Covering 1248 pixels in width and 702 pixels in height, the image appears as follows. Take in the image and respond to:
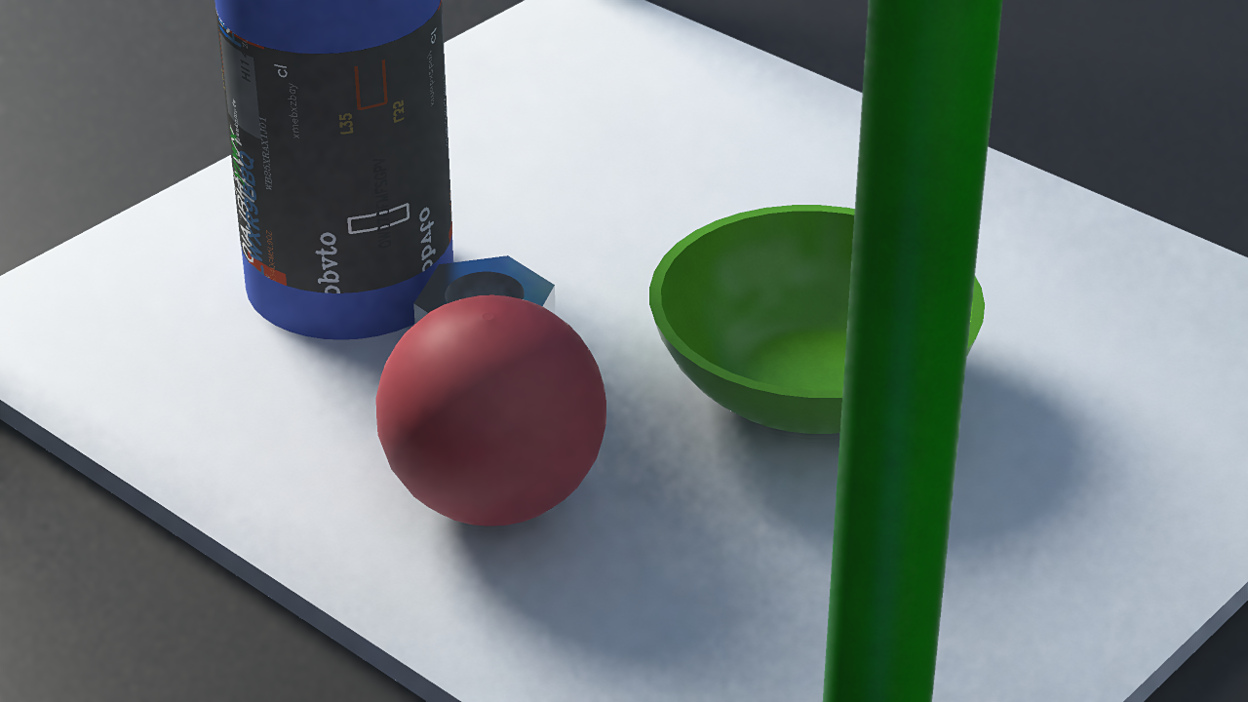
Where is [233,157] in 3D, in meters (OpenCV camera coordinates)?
(-0.101, -0.050, 0.660)

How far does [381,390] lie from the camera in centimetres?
59.4

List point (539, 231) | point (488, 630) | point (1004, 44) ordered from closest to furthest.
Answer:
1. point (488, 630)
2. point (539, 231)
3. point (1004, 44)

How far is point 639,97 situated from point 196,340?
0.171 m

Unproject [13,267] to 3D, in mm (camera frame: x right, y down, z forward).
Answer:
(-170, -23, 712)

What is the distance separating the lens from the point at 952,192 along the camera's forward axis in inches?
15.26

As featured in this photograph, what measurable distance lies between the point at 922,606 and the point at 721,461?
195mm

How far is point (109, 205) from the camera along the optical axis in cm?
73.7

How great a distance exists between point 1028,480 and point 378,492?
159 millimetres

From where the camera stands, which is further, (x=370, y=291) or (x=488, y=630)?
(x=370, y=291)

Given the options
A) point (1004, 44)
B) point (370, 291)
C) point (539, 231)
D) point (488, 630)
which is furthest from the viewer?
point (1004, 44)

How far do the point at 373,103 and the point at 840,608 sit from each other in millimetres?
239

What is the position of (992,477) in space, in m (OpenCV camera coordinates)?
(0.090, 0.031, 0.627)

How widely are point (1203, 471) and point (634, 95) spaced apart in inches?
8.97

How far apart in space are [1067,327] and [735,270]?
0.090 metres

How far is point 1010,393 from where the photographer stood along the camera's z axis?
2.146 ft

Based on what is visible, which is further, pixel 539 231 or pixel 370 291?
pixel 539 231

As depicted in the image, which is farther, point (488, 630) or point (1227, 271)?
point (1227, 271)

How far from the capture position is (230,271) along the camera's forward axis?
69.8 cm

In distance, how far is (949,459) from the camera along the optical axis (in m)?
0.422

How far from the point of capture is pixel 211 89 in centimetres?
79.0

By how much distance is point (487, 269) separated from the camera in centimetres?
66.9

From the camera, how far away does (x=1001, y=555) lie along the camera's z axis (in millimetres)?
603
